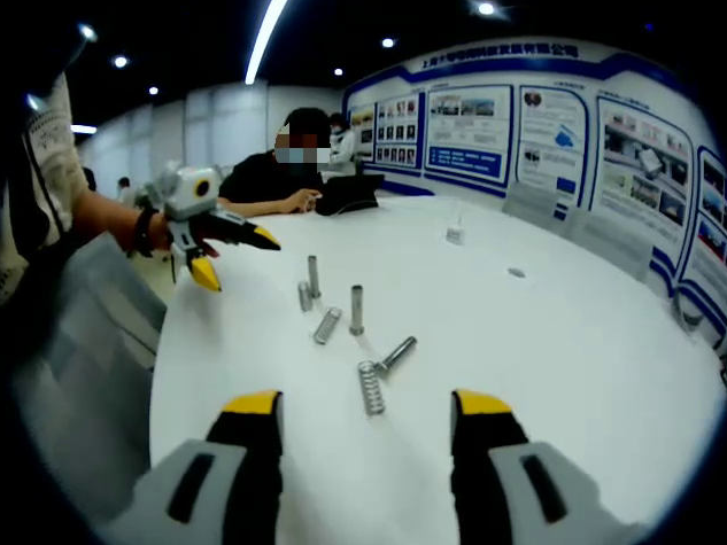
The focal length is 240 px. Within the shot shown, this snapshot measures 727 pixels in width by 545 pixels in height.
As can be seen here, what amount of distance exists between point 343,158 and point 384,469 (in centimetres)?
278.8

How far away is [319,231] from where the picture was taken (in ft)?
1.906

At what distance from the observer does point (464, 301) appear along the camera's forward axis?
12.71 inches

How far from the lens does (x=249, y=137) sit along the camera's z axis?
3277 mm

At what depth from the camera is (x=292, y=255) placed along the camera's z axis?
450 millimetres

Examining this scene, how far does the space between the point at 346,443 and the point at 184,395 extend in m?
0.162

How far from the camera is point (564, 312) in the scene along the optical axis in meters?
0.291

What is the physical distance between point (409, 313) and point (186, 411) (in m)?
0.276

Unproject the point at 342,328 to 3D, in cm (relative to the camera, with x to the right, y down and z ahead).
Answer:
(-2.4, 6.4, 27.1)

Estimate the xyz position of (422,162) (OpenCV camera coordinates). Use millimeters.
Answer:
(732, -1398, 2773)

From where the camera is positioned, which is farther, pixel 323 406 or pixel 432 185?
pixel 432 185

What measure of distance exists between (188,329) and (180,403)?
4.57 inches

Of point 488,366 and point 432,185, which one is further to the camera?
point 432,185

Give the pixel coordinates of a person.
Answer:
(298,169)

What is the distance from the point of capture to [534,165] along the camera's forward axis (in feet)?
5.042

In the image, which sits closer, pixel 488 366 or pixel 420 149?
pixel 488 366

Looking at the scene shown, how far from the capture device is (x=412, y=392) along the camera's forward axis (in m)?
0.193

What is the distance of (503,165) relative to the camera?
182.0 cm
